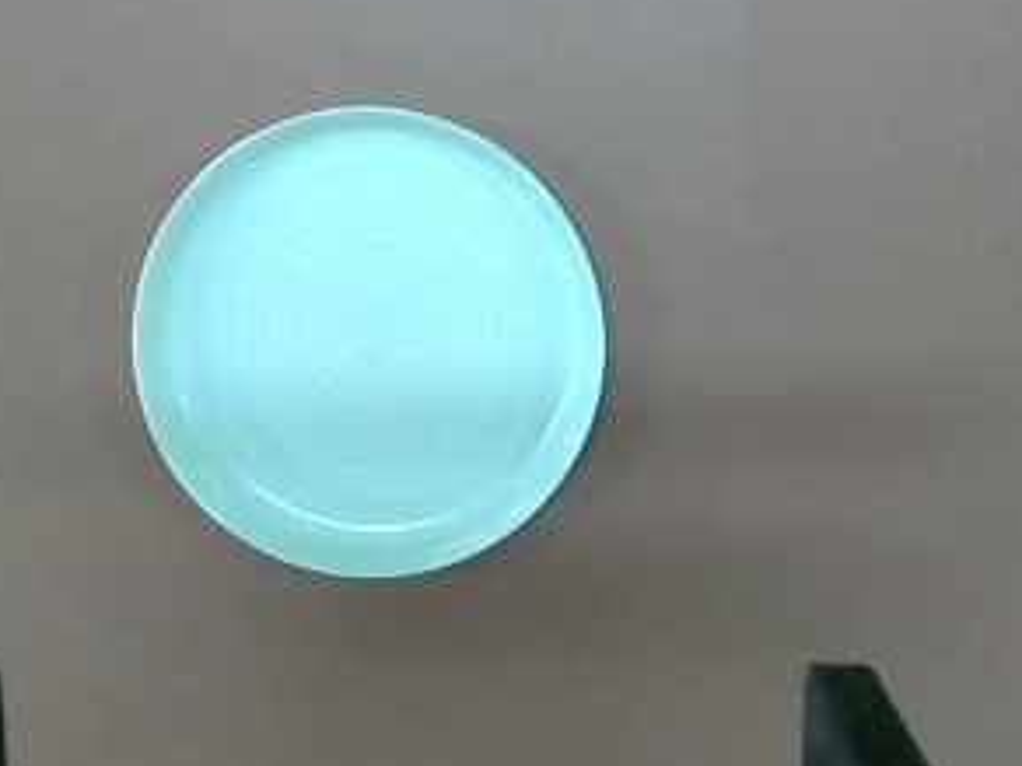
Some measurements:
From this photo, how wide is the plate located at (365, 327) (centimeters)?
18.6 cm

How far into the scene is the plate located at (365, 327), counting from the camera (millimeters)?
542 mm

